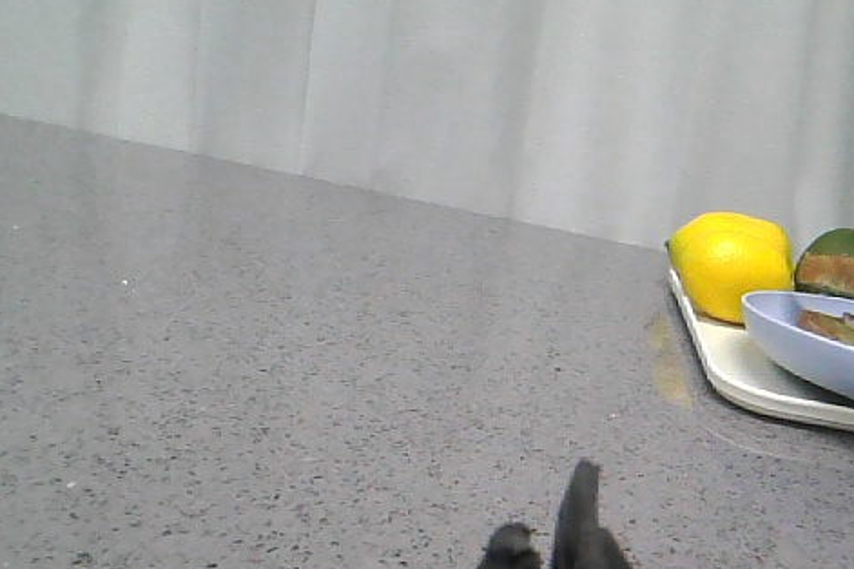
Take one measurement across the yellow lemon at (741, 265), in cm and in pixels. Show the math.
Actual size: about 6.8 cm
Endpoints: (686, 292), (779, 248)
Size in the image = sqrt((779 - 686)^2 + (292 - 248)^2) = 103 px
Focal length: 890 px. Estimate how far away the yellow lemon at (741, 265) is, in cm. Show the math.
Depth = focal length * actual size / size in the image = 890 * 6.8 / 103 = 58.8 cm
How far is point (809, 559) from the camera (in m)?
0.325
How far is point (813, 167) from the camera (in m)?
0.761
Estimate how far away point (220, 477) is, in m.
0.299
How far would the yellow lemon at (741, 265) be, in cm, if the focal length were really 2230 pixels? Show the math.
Depth = focal length * actual size / size in the image = 2230 * 6.8 / 103 = 147.2 cm
